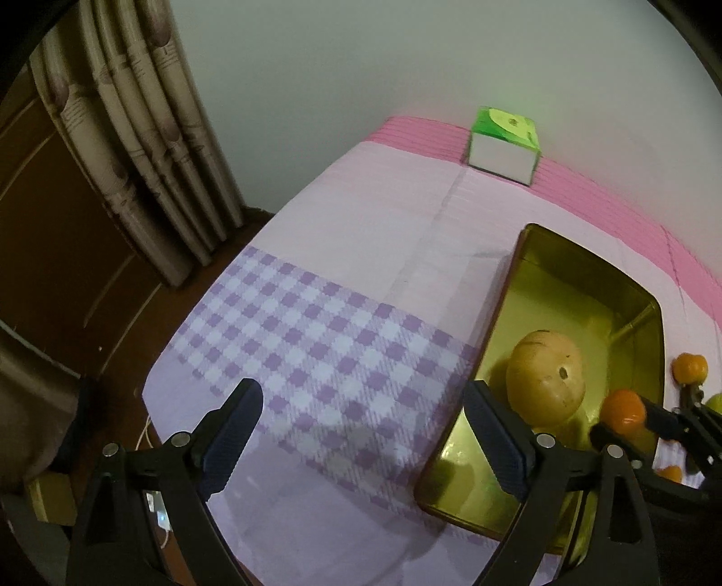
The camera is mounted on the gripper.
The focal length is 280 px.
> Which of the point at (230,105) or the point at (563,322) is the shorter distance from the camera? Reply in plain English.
The nearer one is the point at (563,322).
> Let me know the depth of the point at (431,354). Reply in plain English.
Looks like 20 cm.
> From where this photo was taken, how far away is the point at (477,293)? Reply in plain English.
About 22 cm from the camera.
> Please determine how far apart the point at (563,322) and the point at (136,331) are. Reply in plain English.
Around 130 cm, point to point.
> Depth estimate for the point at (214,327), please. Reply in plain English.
That's 23 cm.
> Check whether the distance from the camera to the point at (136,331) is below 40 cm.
Nope.
